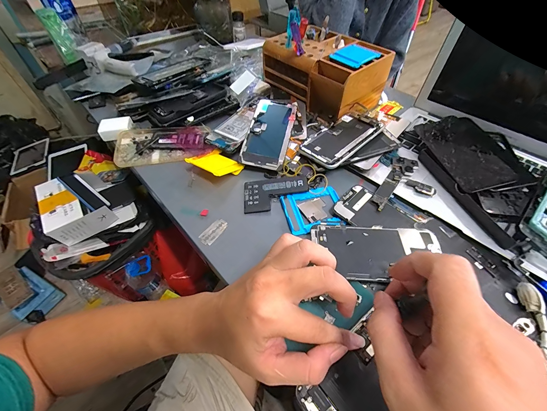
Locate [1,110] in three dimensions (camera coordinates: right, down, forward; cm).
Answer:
(-162.9, -56.9, 150.0)

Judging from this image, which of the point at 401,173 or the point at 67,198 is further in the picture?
the point at 67,198

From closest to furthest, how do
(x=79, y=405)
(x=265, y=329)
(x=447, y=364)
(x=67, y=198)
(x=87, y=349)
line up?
(x=447, y=364) → (x=265, y=329) → (x=87, y=349) → (x=67, y=198) → (x=79, y=405)

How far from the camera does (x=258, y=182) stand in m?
0.389

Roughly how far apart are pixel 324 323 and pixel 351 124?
341mm

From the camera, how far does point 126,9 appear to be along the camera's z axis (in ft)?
2.653

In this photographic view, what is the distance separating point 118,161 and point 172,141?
3.64 inches

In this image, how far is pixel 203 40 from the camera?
0.721 metres

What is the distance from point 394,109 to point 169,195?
0.462 metres

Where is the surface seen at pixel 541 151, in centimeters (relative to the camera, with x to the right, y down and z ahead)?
(43.0, -8.7, 40.1)

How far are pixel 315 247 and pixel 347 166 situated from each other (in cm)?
22.2

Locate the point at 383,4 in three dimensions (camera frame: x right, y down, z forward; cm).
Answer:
(32.9, -59.9, 74.8)

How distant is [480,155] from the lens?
0.362 m

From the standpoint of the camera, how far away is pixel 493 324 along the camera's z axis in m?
0.126

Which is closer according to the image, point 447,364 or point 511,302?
point 447,364

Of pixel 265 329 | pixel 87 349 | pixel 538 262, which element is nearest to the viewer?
pixel 265 329

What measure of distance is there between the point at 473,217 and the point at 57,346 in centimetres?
51.9

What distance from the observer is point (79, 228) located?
69.5 centimetres

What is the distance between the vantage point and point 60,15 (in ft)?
1.995

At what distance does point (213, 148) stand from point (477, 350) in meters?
0.404

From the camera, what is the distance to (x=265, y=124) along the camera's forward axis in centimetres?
43.9

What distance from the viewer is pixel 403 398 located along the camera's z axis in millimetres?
138

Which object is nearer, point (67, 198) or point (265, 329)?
point (265, 329)
